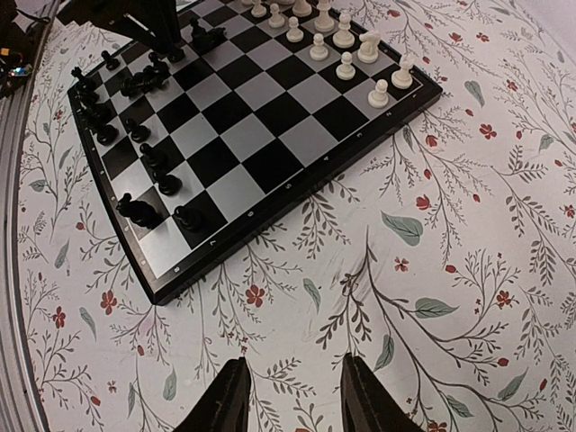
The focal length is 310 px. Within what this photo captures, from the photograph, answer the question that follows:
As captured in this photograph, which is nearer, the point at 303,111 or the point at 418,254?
the point at 418,254

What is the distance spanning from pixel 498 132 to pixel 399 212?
130 millimetres

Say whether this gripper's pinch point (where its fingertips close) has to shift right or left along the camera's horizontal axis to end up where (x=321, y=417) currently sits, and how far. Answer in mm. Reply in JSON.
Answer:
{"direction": "right", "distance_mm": 20}

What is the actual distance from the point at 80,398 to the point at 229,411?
0.727 ft

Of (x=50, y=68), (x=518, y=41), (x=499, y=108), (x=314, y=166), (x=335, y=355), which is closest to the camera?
(x=335, y=355)

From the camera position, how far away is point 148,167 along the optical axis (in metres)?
0.225

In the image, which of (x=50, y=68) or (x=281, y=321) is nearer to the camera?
(x=281, y=321)

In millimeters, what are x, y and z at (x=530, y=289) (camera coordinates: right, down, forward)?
(186, 58, 181)

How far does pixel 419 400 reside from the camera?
6.63 inches

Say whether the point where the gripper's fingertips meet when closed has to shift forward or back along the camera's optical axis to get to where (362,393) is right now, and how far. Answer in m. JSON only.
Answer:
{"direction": "back", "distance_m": 0.022}

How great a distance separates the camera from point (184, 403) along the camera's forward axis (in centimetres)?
18.2

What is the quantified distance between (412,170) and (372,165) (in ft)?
0.105

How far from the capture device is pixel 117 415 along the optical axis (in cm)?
18.0

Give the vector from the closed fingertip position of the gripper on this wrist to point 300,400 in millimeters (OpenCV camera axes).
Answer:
(6, 71, 84)

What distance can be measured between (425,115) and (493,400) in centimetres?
23.4

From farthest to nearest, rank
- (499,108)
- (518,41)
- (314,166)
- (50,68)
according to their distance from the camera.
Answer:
(50,68) → (518,41) → (499,108) → (314,166)

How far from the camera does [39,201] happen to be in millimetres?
249

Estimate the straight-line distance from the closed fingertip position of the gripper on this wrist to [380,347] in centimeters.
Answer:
11.4

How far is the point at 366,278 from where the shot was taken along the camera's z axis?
0.654 feet

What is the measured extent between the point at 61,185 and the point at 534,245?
434 mm

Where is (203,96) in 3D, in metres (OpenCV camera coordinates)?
(-0.072, -0.099, 0.240)

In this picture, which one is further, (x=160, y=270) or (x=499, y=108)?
(x=499, y=108)

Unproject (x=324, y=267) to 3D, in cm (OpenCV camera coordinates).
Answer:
(2.4, 3.6, 20.5)

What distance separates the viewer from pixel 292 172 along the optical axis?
211mm

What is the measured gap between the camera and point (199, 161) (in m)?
0.221

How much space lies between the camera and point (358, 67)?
235mm

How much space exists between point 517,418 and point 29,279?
446 millimetres
